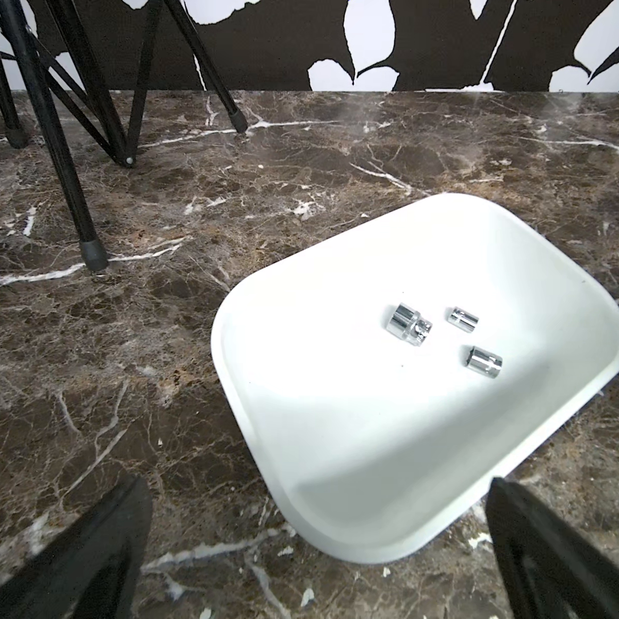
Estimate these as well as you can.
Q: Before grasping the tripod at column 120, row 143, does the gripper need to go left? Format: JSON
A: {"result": true}
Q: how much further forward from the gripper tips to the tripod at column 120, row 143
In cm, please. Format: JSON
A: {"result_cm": 32.5}
